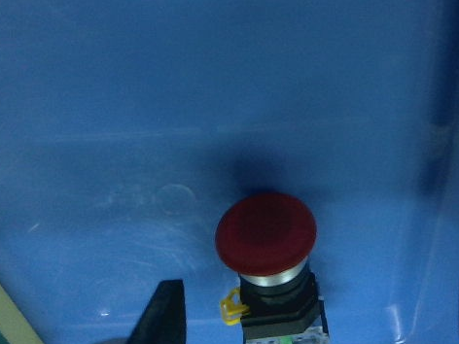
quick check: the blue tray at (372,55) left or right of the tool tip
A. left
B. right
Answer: B
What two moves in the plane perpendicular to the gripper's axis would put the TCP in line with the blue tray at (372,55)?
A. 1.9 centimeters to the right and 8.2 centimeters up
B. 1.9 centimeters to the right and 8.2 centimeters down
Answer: A
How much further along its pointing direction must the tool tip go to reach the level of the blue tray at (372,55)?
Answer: 0.9 centimeters
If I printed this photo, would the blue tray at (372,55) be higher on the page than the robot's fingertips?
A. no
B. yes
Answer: B
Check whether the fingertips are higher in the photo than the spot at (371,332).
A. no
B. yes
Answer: B
